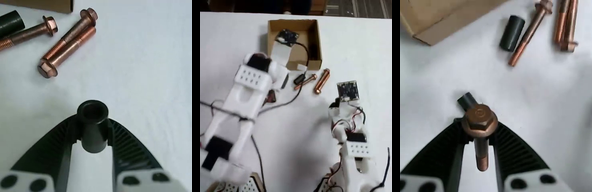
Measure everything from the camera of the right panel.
Operator: The box seen at (441, 20) or pixel (539, 46), farther from camera? Format: JSON
Robot: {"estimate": "pixel (539, 46)"}
Operator: Looking at this photo, what's the depth of pixel (535, 164) in inches? No need to be exact. Format: JSON
Robot: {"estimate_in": 3}
Operator: How far would I have to move to get from the box seen at (441, 20) to pixel (537, 96) in a straight line in inches? No need to be exact. Format: JSON
Robot: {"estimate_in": 5}
Operator: How far into the scene is pixel (522, 73), counting from the camera in inches? No need to be exact. Format: JSON
Robot: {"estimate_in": 8}
Operator: Quick sanity check: pixel (576, 11) more than 3.6 inches out from the camera? Format: JSON
Robot: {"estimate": true}
Operator: I want to know how far pixel (537, 96) is from the camera. I need it in inches. No need to be exact. Format: JSON
Robot: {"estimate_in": 9}
